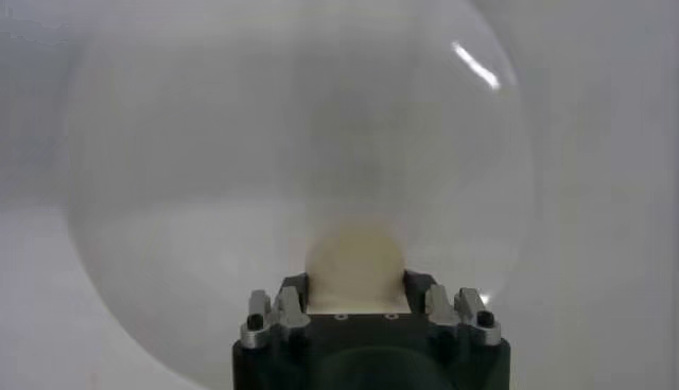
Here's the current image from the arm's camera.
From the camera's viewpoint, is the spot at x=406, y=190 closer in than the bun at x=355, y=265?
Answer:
No
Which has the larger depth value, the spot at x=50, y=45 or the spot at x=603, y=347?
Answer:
spot at x=603, y=347
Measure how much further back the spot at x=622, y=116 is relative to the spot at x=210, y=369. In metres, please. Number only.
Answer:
0.069
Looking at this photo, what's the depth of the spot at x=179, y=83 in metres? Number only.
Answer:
0.219
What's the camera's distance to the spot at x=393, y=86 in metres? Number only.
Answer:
0.252
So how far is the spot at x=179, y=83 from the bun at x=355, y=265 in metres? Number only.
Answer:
0.161
